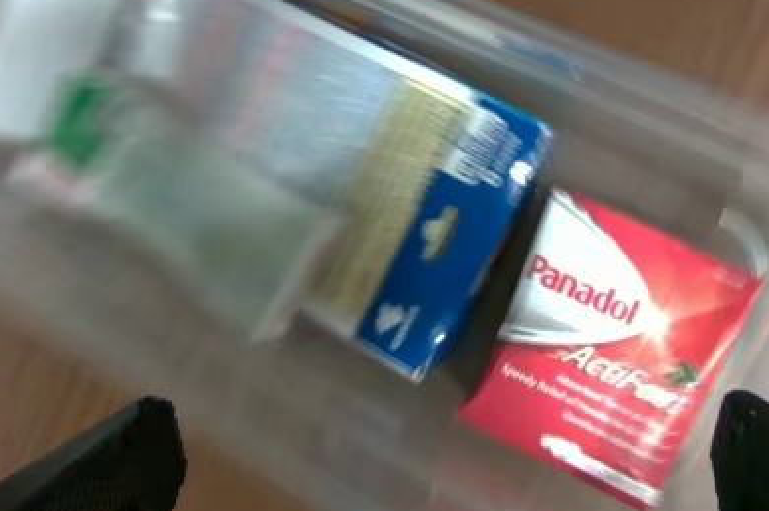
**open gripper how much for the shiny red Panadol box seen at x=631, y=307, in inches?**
2.6 in

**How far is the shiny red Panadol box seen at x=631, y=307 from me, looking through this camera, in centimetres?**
20.5 cm

